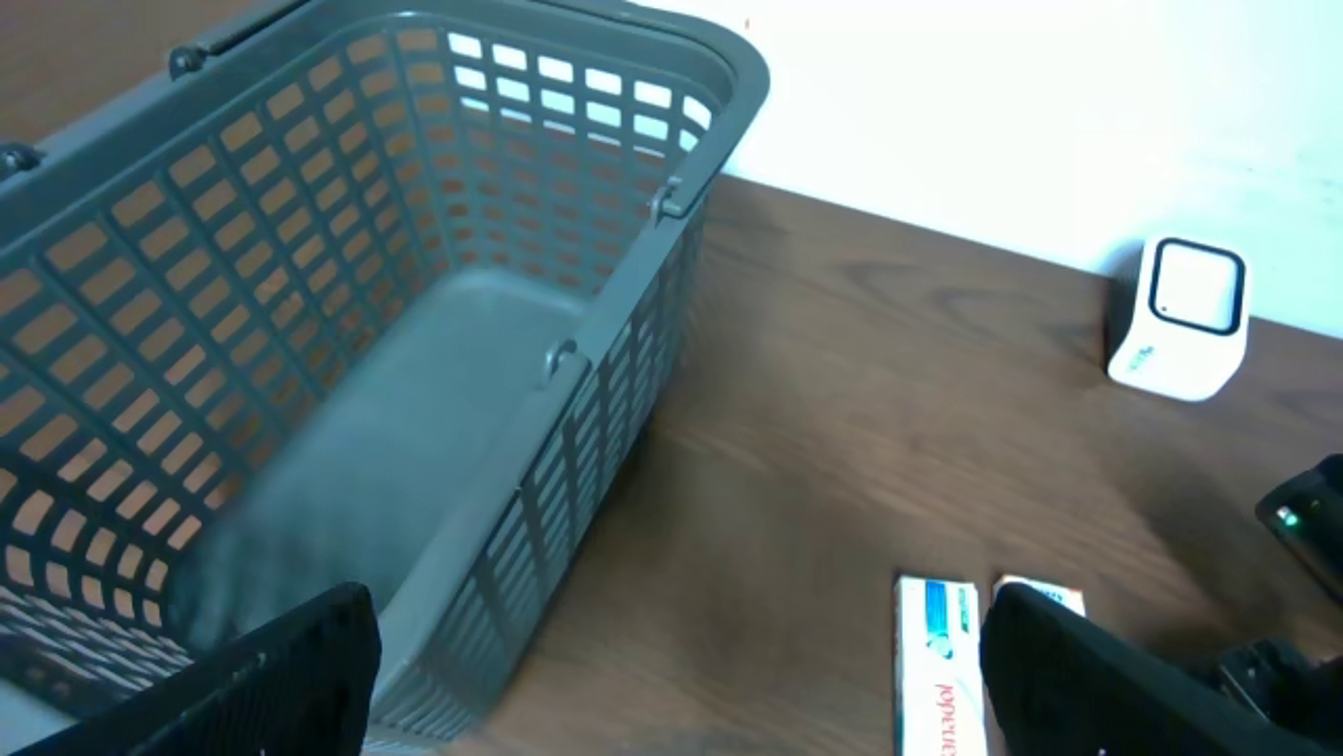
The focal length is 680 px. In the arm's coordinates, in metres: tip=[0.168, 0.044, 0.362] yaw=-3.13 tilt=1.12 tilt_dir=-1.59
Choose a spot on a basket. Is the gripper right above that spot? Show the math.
Basket: pixel (693, 190)
Going straight down, the gripper lands: below the picture
Offset right in the picture ≈ 0.013 m
Offset up in the picture ≈ 0.225 m
Picture right, in the arm's axes = (cos(yaw), sin(yaw)) = (cos(-3.13), sin(-3.13)) = (-1.000, -0.012)
Picture up, in the arm's axes = (-sin(yaw), cos(yaw)) = (0.012, -1.000)
Move = offset right · picture right + offset up · picture up = 0.013 · (-1.000, -0.012) + 0.225 · (0.012, -1.000) = (-0.010, -0.225) m
New position = tip + move = (0.168, 0.044) + (-0.010, -0.225) = (0.158, -0.181) m
Length of the move = √((-0.010)² + (-0.225)²) = 0.225 m
Lined up (within 0.02 m)? 0.225 ≥ 0.02, so no
